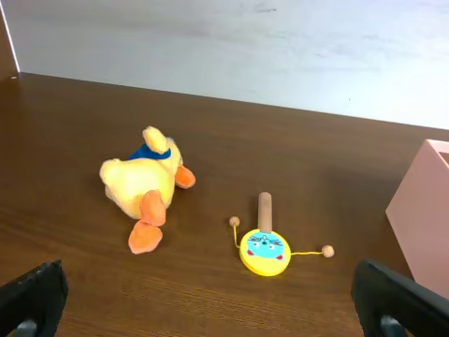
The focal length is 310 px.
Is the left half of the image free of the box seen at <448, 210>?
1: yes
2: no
1
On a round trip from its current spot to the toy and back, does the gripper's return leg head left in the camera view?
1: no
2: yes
1
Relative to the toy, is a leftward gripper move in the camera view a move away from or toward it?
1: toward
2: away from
1
